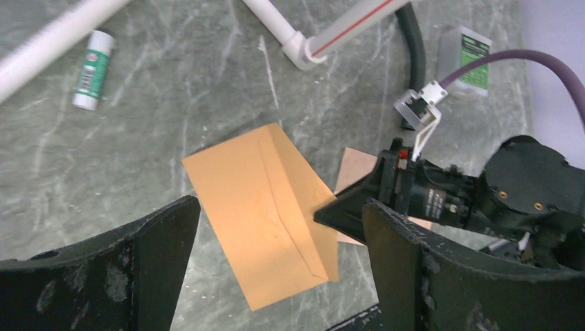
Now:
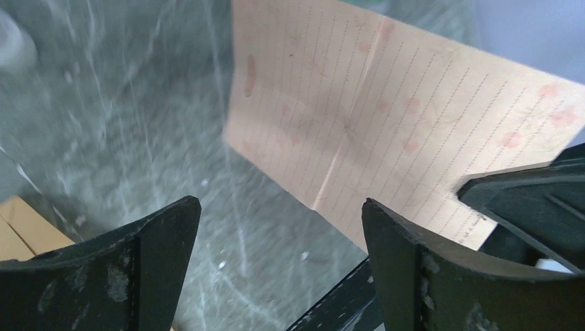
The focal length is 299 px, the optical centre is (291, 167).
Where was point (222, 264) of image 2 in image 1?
hidden
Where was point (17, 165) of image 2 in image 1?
[280, 119]
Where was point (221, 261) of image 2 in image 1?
hidden
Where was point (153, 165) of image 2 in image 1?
[338, 144]
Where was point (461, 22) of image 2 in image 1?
[527, 120]
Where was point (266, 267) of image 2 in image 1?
hidden
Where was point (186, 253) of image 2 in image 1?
on the gripper
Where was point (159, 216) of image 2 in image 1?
on the gripper
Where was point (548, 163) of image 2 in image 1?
out of view
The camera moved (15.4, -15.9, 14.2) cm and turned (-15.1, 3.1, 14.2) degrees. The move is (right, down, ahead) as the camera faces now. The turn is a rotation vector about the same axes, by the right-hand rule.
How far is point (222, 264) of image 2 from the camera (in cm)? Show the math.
Match in image 1: hidden, so can't triangulate
Estimated depth ≈ 33.0 cm
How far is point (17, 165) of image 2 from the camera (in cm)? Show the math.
Match in image 1: (280, 119)
Lens distortion: small
Corrected for the turn = (280, 119) rotated by (15.1, -3.1, -14.2) degrees = (240, 40)
Parallax in x = 240 - 17 = 223 px
Pixels from centre = 240 - 291 = -51 px
Depth = (focal length × move right - pixels from centre × move ahead) / parallax = (299 × 15.4 - (-51) × 14.2) / 223 = (4604.6 - (-724.2)) / 223 = 5328.8 / 223 = 23.9 cm
